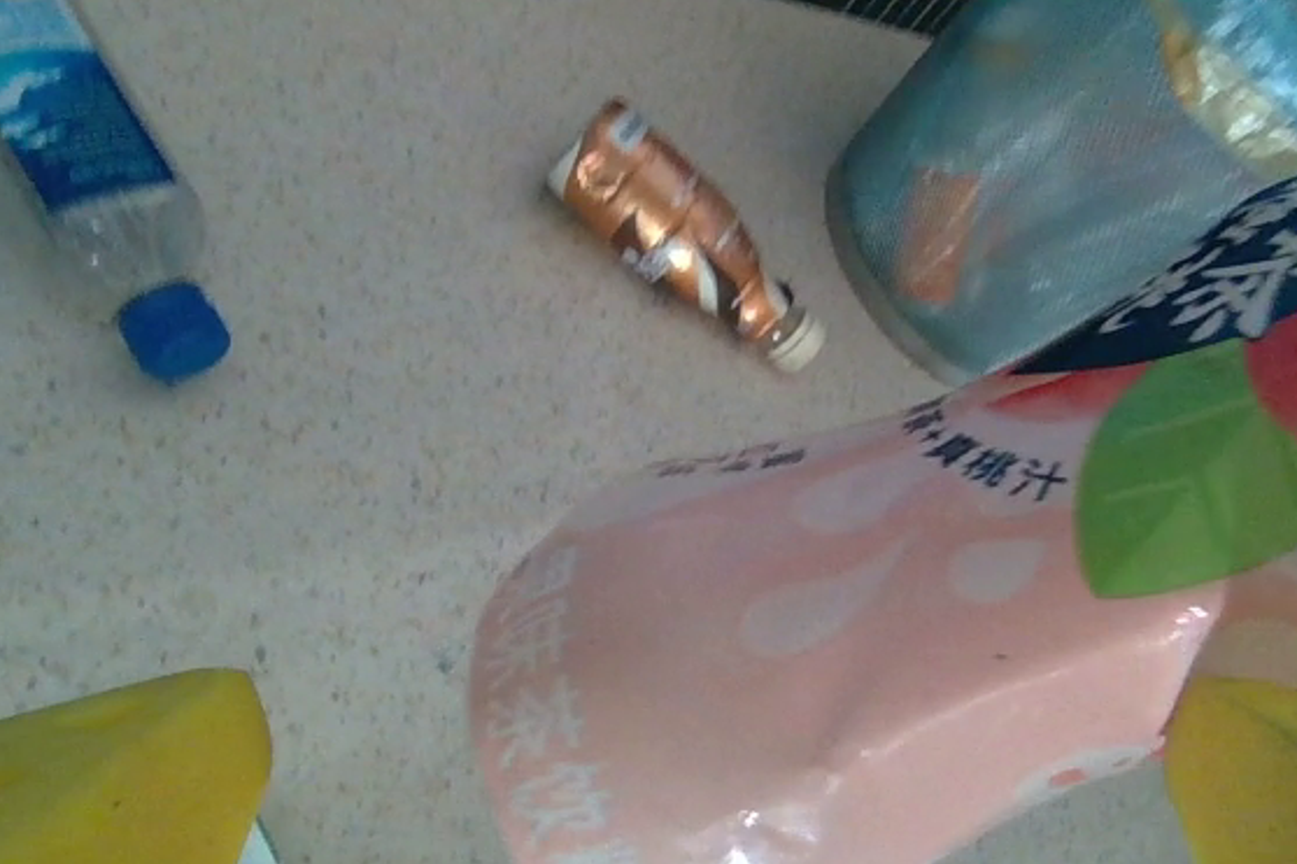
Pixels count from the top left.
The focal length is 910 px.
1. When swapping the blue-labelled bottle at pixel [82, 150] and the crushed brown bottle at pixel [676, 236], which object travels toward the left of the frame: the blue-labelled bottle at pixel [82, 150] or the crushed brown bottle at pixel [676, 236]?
the crushed brown bottle
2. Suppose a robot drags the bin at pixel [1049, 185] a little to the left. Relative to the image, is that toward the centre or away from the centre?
toward the centre
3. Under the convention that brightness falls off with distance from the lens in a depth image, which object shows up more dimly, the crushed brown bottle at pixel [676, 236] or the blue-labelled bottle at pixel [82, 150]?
the crushed brown bottle
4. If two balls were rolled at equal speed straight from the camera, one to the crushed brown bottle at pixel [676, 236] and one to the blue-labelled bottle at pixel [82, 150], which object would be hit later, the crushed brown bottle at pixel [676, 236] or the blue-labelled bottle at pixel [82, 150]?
the crushed brown bottle
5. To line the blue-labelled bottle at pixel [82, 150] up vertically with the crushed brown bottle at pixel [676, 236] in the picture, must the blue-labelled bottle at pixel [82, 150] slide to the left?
no
